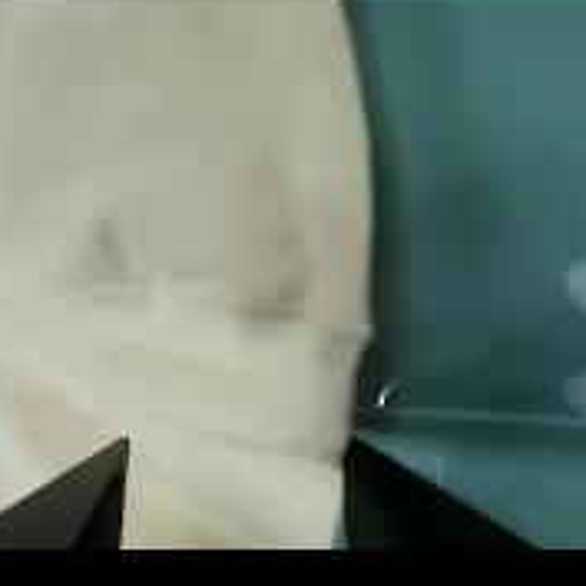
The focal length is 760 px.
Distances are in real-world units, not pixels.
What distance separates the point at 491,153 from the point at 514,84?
1.2 centimetres

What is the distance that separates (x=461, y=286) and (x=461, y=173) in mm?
23

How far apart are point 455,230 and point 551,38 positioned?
0.123ft

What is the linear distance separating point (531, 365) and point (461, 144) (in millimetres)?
46

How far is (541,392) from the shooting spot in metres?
0.15

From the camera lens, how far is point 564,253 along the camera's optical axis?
13.5 centimetres

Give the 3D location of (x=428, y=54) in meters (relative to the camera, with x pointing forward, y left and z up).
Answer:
(0.128, -0.022, 0.039)

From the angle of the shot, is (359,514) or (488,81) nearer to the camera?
(488,81)

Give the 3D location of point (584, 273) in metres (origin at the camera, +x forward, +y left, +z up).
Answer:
(0.135, -0.050, 0.003)

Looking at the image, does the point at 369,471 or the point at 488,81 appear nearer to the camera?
the point at 488,81

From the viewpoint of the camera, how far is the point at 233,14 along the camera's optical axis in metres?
0.14

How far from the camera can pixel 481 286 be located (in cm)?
14.7

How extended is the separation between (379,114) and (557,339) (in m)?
0.05

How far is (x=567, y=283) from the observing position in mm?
137

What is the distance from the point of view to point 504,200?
13.5cm

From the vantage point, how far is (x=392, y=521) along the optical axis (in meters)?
0.16

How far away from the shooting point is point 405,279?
15.5 centimetres

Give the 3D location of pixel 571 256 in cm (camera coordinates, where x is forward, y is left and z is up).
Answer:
(13.4, -4.7, 0.6)

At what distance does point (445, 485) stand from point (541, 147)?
0.09 metres

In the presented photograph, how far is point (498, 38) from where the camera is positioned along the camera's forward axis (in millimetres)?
121
